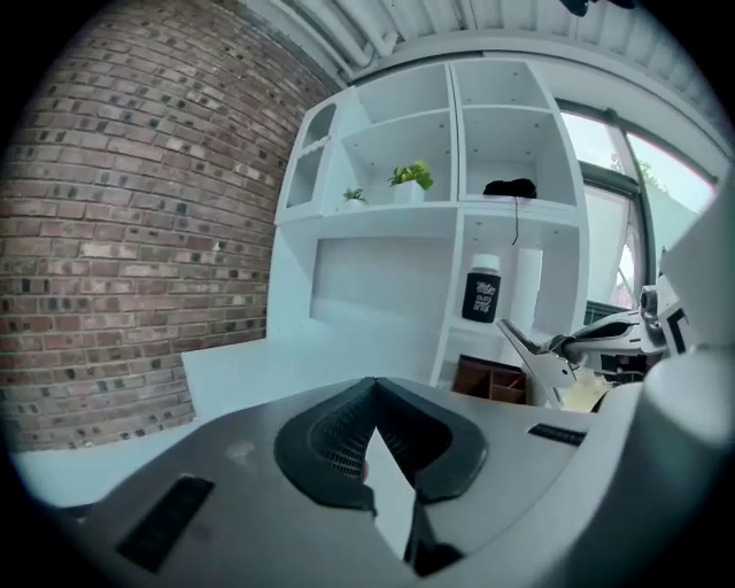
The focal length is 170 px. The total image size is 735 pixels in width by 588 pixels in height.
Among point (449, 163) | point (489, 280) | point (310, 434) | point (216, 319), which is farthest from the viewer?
point (216, 319)

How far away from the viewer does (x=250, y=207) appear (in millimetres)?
645

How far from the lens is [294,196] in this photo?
59.7cm

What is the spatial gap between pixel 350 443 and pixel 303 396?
0.036 meters

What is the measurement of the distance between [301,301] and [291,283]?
116mm

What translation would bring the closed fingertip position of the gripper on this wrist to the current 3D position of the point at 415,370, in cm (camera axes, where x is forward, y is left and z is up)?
(51.8, -16.0, -23.9)

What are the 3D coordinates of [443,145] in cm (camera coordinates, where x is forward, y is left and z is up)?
(45.3, -24.2, 50.0)

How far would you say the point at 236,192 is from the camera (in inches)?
22.36

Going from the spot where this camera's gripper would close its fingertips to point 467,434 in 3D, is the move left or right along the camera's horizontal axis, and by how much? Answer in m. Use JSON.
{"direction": "right", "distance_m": 0.027}

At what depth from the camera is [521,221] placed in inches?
10.80

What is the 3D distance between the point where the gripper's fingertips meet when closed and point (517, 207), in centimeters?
39.7

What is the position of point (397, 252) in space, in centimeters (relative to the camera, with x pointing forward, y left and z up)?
(71.0, -11.1, 17.6)

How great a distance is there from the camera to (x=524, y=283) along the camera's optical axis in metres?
0.486

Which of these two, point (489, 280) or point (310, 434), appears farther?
point (489, 280)

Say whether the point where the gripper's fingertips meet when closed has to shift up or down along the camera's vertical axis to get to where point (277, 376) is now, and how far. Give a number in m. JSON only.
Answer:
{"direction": "down", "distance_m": 0.190}

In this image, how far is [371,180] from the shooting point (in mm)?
702

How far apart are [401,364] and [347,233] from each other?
589 millimetres

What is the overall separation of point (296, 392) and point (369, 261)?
22.94 inches

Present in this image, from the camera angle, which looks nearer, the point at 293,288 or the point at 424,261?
the point at 424,261

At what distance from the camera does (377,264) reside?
0.757m

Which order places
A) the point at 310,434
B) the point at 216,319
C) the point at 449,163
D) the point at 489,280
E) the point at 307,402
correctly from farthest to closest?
the point at 216,319
the point at 449,163
the point at 489,280
the point at 307,402
the point at 310,434

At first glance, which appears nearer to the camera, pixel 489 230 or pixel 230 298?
pixel 489 230

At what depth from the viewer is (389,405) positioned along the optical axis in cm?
8.8

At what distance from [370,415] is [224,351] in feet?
2.233

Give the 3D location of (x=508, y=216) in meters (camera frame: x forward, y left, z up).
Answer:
(0.279, -0.273, 0.156)

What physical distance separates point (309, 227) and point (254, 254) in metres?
0.305

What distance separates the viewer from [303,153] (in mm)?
579
